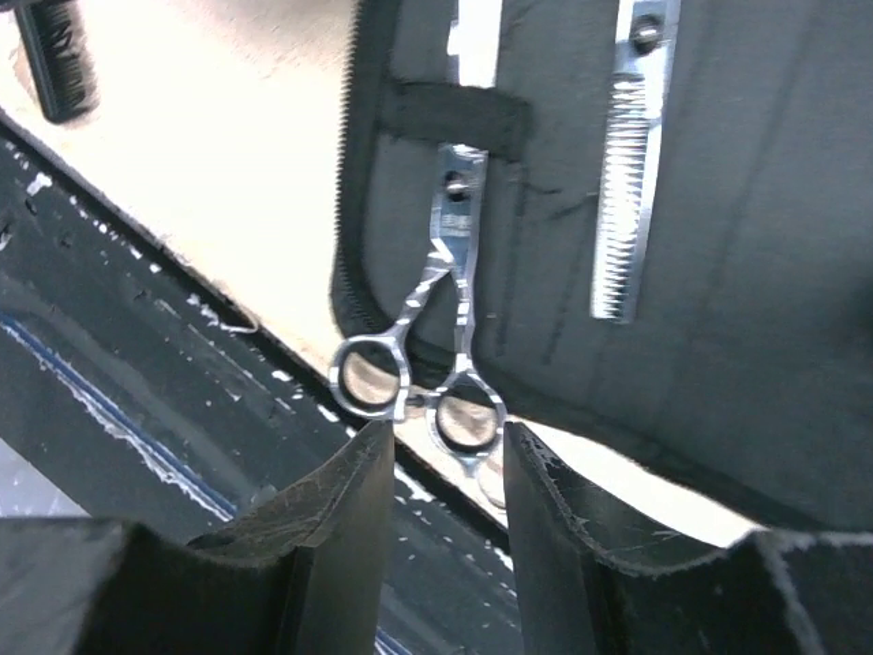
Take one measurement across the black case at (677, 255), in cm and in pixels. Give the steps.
True size: about 12.0 cm
Edges: (677, 42), (677, 481)
Size in pixels = 481 - 42 = 439 px
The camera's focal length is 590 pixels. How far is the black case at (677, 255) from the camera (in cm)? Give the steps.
Distance = focal length * true size / size in pixels = 590 * 12.0 / 439 = 16.1 cm
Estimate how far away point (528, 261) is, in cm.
16.7
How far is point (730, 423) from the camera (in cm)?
16.7
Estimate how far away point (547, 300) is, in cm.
16.9
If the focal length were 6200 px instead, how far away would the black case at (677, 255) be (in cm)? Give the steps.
Distance = focal length * true size / size in pixels = 6200 * 12.0 / 439 = 169.5 cm
